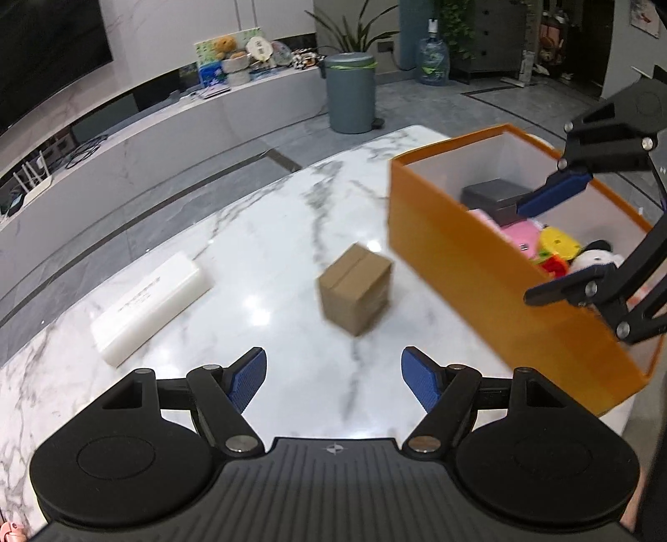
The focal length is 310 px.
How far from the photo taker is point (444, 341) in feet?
0.930

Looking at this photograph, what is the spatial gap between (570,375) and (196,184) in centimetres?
143.6

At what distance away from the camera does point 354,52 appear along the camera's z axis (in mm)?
1216

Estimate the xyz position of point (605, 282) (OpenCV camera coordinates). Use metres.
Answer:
(0.123, 0.001, 0.103)

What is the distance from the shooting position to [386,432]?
235mm

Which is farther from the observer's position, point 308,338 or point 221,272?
point 221,272

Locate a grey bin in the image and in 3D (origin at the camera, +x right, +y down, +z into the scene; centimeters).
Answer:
(350, 94), at (7.1, -87.4, 128.5)

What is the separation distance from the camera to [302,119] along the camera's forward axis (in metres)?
1.596

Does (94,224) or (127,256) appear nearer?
(127,256)

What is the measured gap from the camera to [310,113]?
1.600m

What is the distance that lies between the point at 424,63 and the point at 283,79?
1.289 m

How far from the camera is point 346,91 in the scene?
1.272 meters

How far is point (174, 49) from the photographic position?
109.7 cm

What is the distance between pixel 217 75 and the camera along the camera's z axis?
1318 mm

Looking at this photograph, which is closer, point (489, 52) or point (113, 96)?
point (113, 96)

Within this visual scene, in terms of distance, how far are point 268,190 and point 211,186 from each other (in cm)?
92.5

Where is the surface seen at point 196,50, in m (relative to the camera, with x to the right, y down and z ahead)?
(-0.720, -1.188, 1.173)

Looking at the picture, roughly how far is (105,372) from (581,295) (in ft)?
1.407

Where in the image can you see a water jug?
[432, 63]
